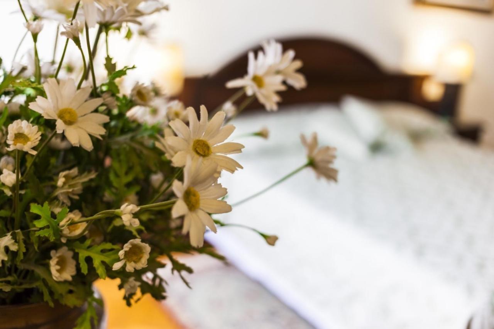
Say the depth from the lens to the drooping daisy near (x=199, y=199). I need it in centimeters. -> 48.0 cm.
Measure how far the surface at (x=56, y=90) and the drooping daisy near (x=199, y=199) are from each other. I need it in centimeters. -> 12.5 cm.
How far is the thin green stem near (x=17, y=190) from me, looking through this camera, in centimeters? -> 49.9 cm.
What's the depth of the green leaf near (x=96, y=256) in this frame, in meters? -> 0.502 m.
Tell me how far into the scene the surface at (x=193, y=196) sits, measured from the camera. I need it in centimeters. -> 47.9 cm.
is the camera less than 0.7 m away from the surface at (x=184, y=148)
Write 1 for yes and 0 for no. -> 1
